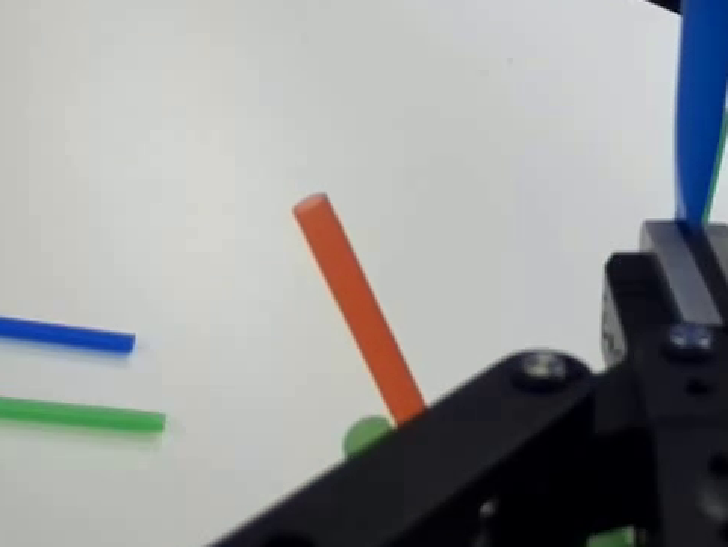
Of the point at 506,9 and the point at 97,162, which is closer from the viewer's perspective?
the point at 97,162

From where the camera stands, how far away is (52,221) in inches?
21.01

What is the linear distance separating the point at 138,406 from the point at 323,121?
0.257 meters

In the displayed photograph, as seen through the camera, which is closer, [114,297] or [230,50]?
[114,297]

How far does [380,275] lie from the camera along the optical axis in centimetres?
54.9

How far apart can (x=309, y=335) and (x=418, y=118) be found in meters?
0.226

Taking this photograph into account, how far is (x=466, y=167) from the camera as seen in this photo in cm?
64.5

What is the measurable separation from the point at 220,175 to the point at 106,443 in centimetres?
19.7

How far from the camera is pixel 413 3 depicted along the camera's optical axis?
2.675ft

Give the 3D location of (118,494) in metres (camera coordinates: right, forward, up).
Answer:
(-0.092, 0.422, -0.083)

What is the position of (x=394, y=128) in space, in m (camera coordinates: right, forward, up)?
(0.020, 0.663, 0.094)

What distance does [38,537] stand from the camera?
1.322ft

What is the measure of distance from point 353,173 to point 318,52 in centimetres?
14.6

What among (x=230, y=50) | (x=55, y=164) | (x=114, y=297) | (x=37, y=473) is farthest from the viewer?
(x=230, y=50)

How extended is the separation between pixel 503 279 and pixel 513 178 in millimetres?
104

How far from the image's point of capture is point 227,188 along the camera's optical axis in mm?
582

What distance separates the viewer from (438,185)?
624 millimetres

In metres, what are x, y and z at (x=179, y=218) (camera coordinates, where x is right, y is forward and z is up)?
(-0.094, 0.554, 0.029)

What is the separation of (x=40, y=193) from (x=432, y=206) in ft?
0.693

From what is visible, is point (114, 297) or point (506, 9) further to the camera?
point (506, 9)

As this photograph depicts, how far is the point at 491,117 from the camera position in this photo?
0.698 metres

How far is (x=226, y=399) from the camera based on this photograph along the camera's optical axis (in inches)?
18.40

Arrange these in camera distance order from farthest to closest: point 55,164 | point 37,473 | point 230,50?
point 230,50 > point 55,164 > point 37,473
